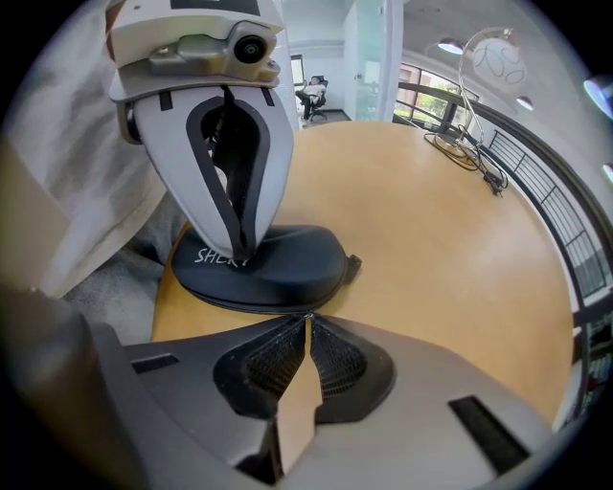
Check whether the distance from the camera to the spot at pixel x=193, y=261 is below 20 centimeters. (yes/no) yes
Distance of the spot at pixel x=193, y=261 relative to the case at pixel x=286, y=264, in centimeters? 7.2 centimeters
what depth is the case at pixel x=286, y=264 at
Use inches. 3.5 inches
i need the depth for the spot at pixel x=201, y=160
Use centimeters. 6.6 centimeters
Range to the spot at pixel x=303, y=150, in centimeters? 28.4 centimeters
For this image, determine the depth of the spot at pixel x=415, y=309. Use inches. 4.3 inches
